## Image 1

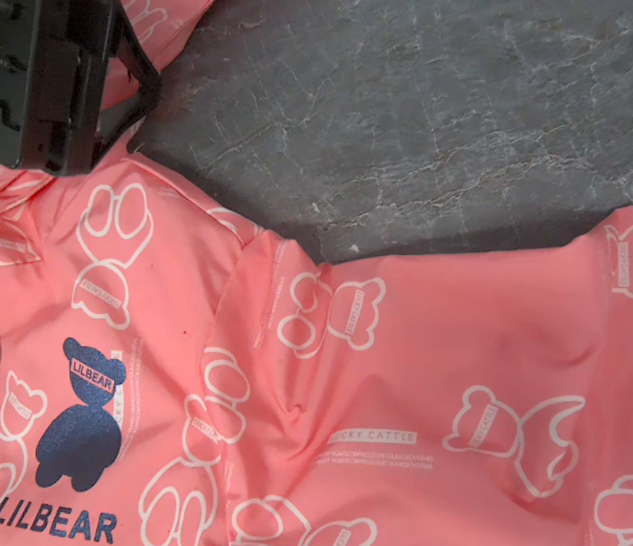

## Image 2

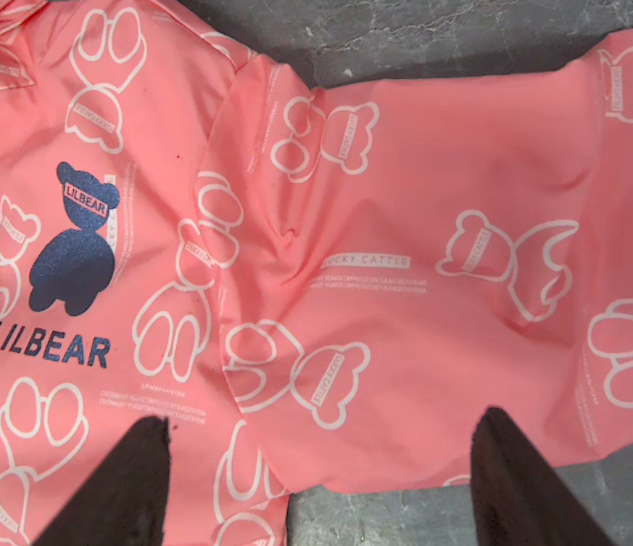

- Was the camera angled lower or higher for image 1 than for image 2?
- Higher.
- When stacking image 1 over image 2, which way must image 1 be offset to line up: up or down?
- Up.
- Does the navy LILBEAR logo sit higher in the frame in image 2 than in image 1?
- Yes.
